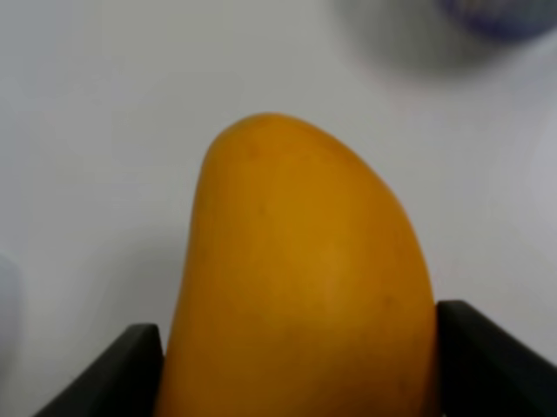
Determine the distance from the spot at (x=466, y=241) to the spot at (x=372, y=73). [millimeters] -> About 70 millimeters, straight-line.
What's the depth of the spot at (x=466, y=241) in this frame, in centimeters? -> It's 18.7 centimeters away.
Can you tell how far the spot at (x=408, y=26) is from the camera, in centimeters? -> Depth: 20.1 centimeters.
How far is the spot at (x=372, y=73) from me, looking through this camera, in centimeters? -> It's roughly 19.7 centimeters from the lens.
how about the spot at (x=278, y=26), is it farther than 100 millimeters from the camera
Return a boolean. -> True
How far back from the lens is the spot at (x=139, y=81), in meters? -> Roughly 0.202 meters.
